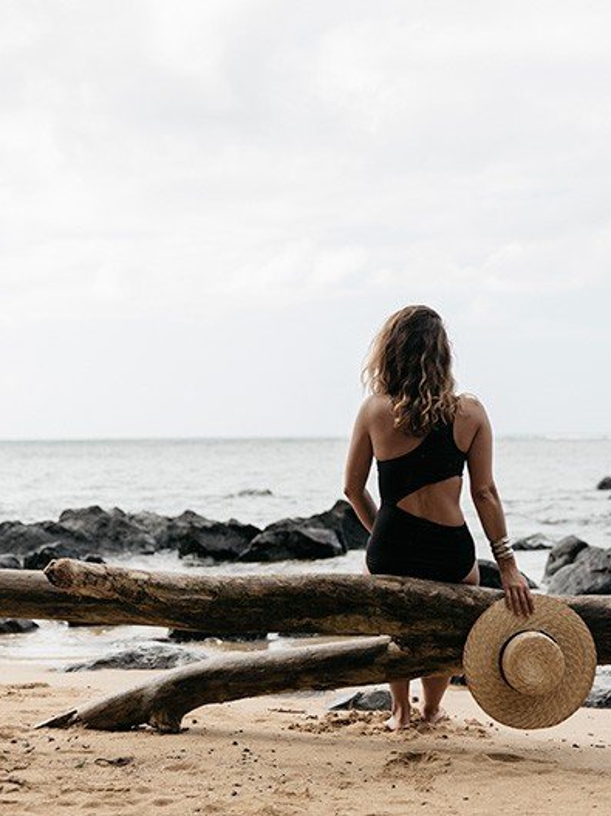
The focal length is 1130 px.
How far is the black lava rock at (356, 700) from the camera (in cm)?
682.8
